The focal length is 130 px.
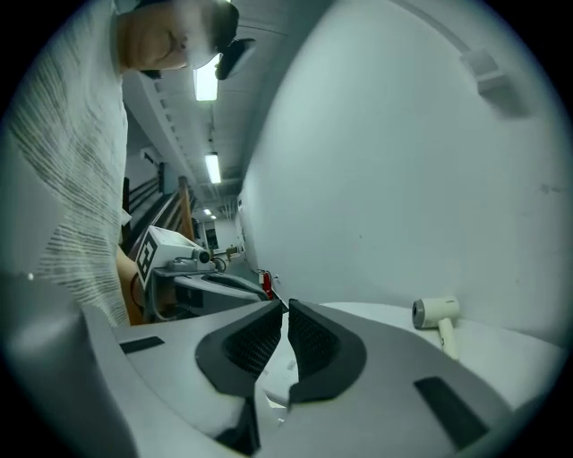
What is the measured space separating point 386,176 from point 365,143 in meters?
0.141

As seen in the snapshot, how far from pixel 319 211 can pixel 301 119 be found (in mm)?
557

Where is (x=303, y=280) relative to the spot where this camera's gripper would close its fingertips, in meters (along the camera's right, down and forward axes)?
(0.131, 0.313, 0.861)

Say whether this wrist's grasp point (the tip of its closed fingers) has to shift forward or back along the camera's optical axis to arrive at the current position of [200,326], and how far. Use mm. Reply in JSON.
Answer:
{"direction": "back", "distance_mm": 49}

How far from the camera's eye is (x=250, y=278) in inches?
103.59

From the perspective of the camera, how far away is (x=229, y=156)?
7.090 ft

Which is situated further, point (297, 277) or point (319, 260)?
point (297, 277)

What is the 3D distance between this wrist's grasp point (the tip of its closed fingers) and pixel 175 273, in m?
0.122

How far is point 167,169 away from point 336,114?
456.0cm

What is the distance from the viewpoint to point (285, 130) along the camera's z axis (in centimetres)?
83.6

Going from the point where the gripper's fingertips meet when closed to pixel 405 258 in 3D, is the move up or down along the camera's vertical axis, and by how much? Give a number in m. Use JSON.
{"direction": "down", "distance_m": 0.032}

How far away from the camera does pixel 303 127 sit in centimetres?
64.9

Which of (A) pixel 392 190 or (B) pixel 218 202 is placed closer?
(A) pixel 392 190

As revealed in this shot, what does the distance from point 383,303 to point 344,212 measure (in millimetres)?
394

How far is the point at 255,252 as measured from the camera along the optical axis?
236.8 cm

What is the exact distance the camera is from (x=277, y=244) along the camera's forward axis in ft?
4.422

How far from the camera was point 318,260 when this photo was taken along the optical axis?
77.1 centimetres

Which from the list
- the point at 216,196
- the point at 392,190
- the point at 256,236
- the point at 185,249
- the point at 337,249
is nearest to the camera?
the point at 185,249

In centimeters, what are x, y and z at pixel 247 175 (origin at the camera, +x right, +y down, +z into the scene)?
(-67.7, -95.0, 215.7)

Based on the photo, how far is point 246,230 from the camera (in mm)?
2748

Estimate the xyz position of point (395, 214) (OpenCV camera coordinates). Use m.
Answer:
(0.331, -0.053, 0.347)

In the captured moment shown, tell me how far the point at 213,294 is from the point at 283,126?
3.623 ft

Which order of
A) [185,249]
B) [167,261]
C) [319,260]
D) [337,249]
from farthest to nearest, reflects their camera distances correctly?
[319,260], [337,249], [185,249], [167,261]

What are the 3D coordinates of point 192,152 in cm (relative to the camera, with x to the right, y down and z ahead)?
(-152.8, -126.9, 172.0)

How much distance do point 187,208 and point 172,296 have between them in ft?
8.217

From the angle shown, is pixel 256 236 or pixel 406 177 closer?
pixel 406 177

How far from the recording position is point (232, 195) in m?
3.333
